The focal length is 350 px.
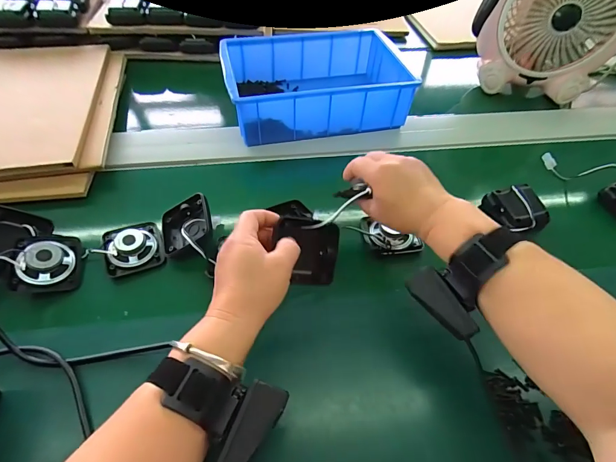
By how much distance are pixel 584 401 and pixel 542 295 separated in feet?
0.24

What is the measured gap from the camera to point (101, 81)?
0.62m

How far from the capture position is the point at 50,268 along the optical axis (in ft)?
1.30

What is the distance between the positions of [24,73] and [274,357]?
2.148 feet

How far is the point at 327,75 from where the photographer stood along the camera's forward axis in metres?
0.70

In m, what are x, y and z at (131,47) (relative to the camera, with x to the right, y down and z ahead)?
(-0.349, -0.364, 0.701)

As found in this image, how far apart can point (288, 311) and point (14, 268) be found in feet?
1.00

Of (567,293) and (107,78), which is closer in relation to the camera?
(567,293)

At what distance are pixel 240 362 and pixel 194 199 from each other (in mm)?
251

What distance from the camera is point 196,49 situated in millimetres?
697

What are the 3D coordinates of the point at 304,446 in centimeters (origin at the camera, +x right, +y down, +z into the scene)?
(-0.3, 23.1, 38.0)

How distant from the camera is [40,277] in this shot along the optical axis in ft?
1.29

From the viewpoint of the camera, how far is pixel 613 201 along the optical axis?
1.653 feet

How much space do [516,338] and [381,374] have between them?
0.17 meters

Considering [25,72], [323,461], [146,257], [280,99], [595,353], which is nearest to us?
[595,353]

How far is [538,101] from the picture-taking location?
0.68m

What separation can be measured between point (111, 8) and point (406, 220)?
2.316ft

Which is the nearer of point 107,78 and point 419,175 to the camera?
point 419,175

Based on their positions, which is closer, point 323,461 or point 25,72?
point 323,461

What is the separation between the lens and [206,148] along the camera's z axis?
0.59 meters

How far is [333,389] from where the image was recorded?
1.338ft

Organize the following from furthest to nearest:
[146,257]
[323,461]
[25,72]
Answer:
[25,72] > [146,257] > [323,461]

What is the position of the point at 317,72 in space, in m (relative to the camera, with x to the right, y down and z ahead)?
(0.019, -0.311, 0.691)
